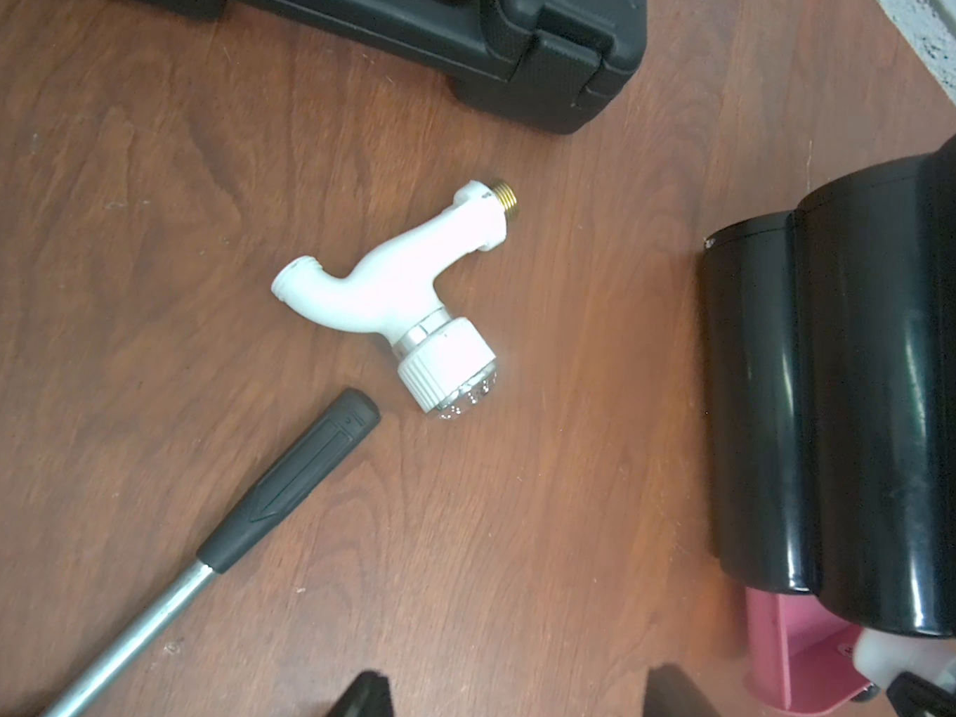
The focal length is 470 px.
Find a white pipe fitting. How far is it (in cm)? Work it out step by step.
Pixel: (385, 301)
Endpoints: (391, 239), (466, 409)
Span in pixels = √((466 - 391)² + (409 - 239)²) = 186 px
Actual span ≈ 7.1 cm
Distance from the camera = focal length · actual span / span in pixels = 470 · 7.1 / 186 = 17.9 cm
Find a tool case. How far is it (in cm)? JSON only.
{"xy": [540, 46], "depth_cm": 18.3}
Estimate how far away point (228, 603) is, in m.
0.181
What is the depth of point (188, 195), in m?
0.175
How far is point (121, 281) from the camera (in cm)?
16.6
